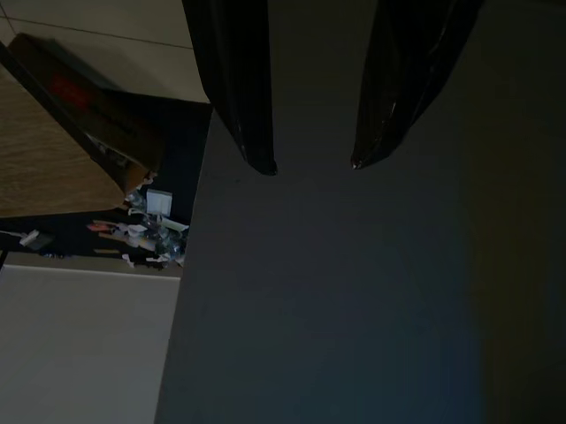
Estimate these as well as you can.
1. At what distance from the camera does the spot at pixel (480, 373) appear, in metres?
0.307 metres
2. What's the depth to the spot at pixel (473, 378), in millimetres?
304 millimetres
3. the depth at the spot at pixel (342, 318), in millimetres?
309 millimetres
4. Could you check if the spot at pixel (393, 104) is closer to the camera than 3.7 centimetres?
no
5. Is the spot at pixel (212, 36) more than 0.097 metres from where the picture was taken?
no
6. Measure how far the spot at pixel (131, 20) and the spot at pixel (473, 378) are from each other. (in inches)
40.0 inches
